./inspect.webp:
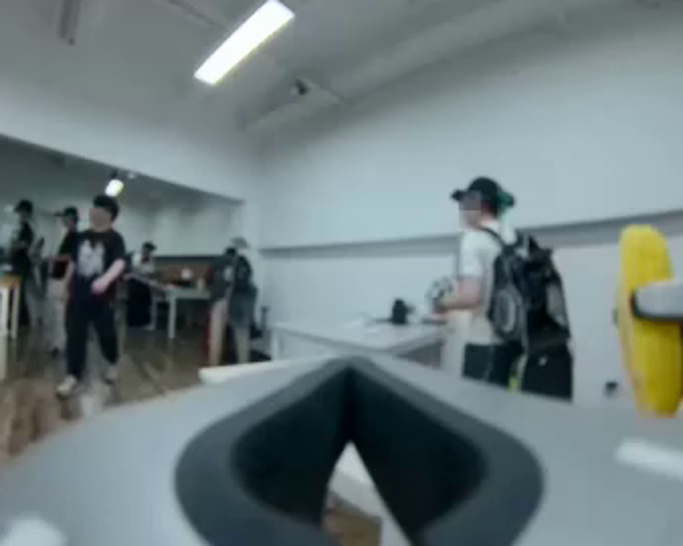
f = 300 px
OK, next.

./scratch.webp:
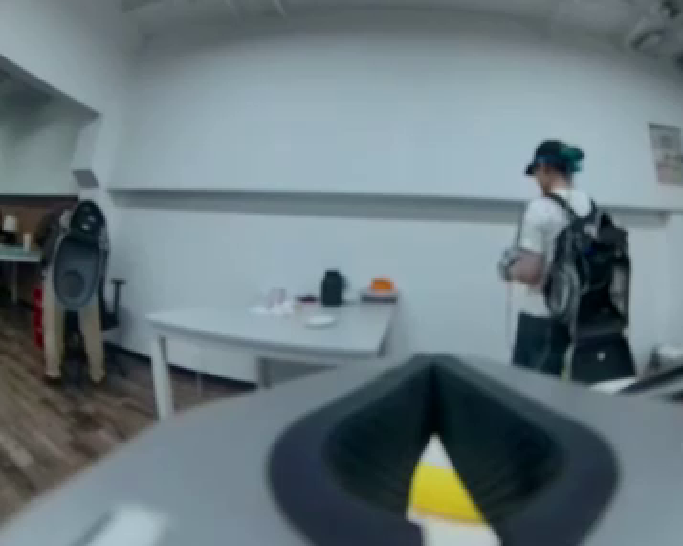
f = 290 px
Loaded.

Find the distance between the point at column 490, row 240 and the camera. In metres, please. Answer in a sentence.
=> The depth is 1.76 meters.
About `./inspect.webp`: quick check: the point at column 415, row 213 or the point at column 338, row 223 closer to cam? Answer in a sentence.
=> That would be the point at column 415, row 213.
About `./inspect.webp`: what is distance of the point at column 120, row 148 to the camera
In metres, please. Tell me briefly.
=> Depth: 2.77 meters.
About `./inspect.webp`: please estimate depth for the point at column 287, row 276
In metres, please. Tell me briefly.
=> Estimated at 3.79 meters.
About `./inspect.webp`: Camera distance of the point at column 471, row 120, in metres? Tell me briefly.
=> Somewhere near 2.15 meters.
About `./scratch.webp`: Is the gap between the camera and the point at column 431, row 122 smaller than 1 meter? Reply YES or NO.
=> NO.
